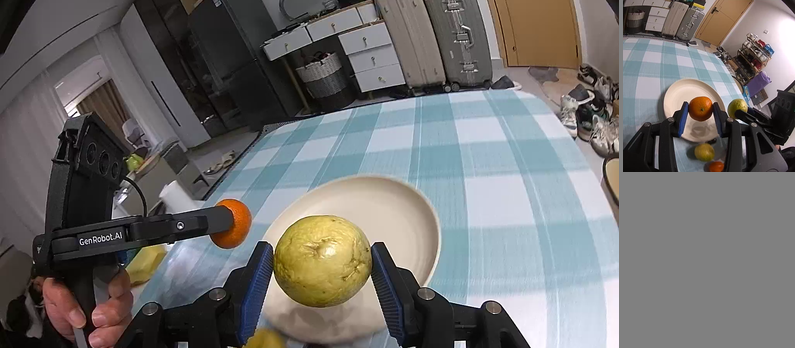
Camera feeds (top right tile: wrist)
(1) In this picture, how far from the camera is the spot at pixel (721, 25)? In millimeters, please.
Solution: 1808 mm.
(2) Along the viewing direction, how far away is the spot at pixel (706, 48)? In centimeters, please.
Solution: 181.6 cm.
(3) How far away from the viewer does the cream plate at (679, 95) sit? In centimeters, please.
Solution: 22.8 cm.
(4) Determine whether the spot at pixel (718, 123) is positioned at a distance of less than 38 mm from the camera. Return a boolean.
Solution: False
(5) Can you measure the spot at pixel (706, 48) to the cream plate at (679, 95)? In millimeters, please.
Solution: 1841 mm.
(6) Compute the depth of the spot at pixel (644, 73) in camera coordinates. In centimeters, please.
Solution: 19.9 cm.
